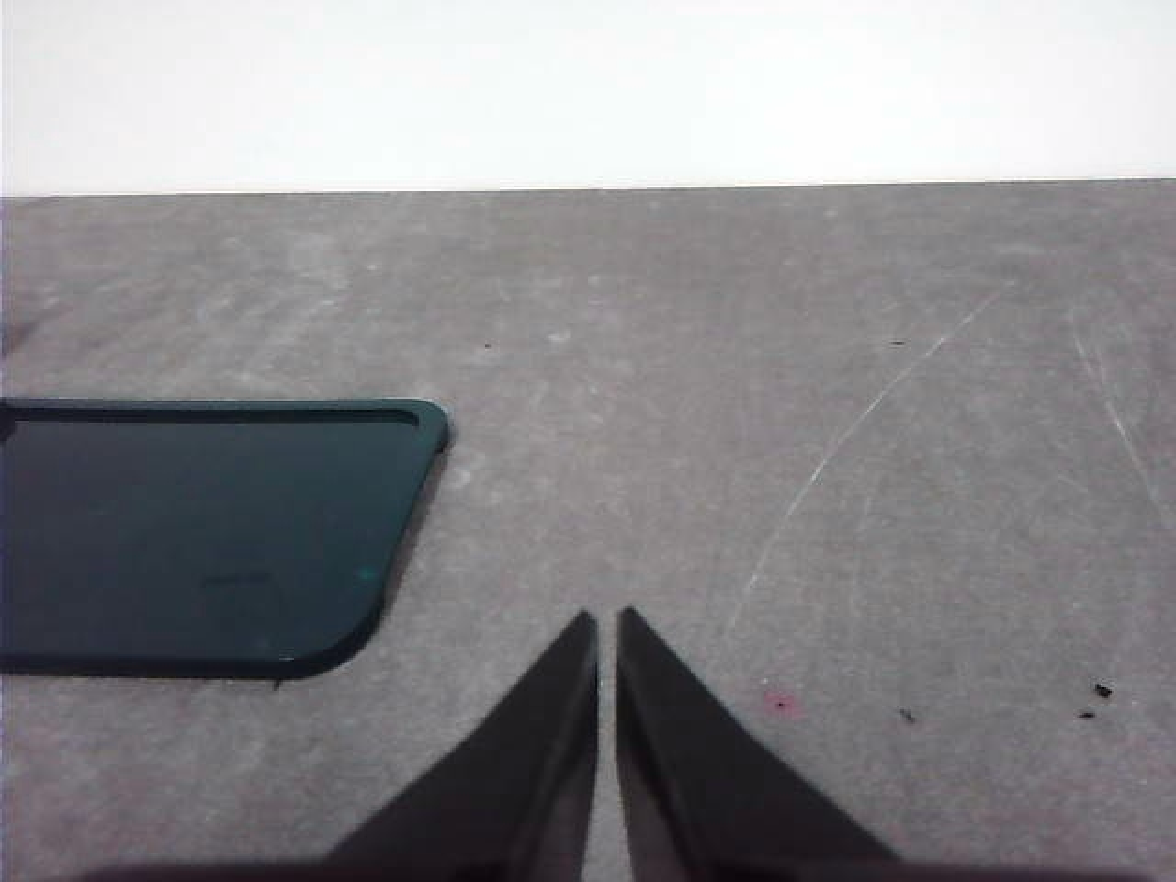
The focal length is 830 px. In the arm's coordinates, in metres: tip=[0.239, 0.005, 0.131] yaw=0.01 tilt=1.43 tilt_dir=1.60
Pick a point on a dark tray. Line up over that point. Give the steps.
Dark tray: at (204, 533)
Going straight down, the gripper lands: below the picture
Offset right in the picture: about -0.163 m
Offset up in the picture: about 0.170 m
Picture right, in the arm's axes = (cos(yaw), sin(yaw)) = (cos(0.01), sin(0.01)) = (1.000, 0.010)
Picture up, in the arm's axes = (-sin(yaw), cos(yaw)) = (-0.010, 1.000)
Move = offset right * picture right + offset up * picture up = -0.163 * (1.000, 0.010) + 0.170 * (-0.010, 1.000) = (-0.165, 0.168) m
New position = tip + move = (0.239, 0.005) + (-0.165, 0.168) = (0.074, 0.173) m
Distance to move = sqrt((-0.165)^2 + 0.168^2) = 0.235 m
Lined up before moving (within 0.02 m)? 0.235 >= 0.02, so no
